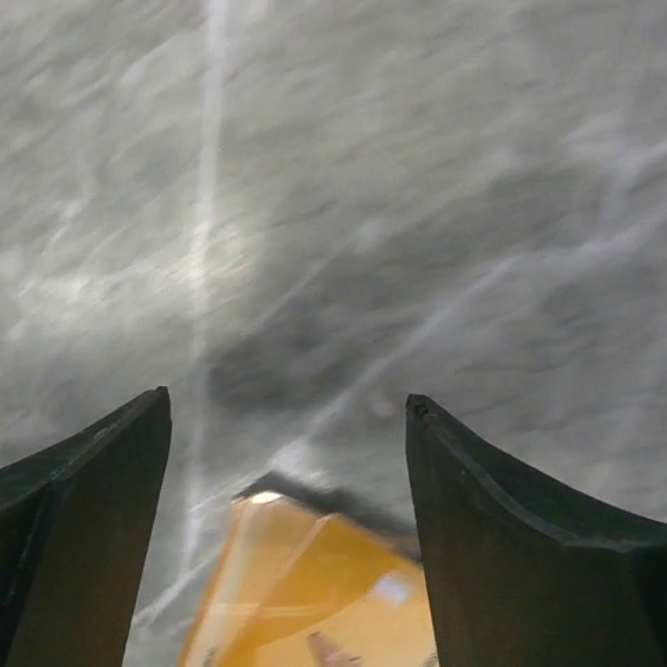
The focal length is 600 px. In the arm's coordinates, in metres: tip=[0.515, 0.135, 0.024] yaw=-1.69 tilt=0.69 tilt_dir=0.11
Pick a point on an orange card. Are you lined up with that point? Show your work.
Orange card: at (342, 614)
Spot straight below the gripper: (294, 391)
Error right in the picture ≈ 0.013 m
Error up in the picture ≈ -0.061 m
Picture right, in the arm's axes = (cos(yaw), sin(yaw)) = (cos(-1.69), sin(-1.69)) = (-0.119, -0.993)
Picture up, in the arm's axes = (-sin(yaw), cos(yaw)) = (0.993, -0.119)
Move = error right × picture right + error up × picture up = 0.013 × (-0.119, -0.993) + (-0.061) × (0.993, -0.119) = (-0.062, -0.006) m
New position = tip + move = (0.515, 0.135) + (-0.062, -0.006) = (0.453, 0.129) m
Length of the move = √((-0.062)² + (-0.006)²) = 0.062 m
Lined up (within 0.02 m)? 0.062 ≥ 0.02, so no
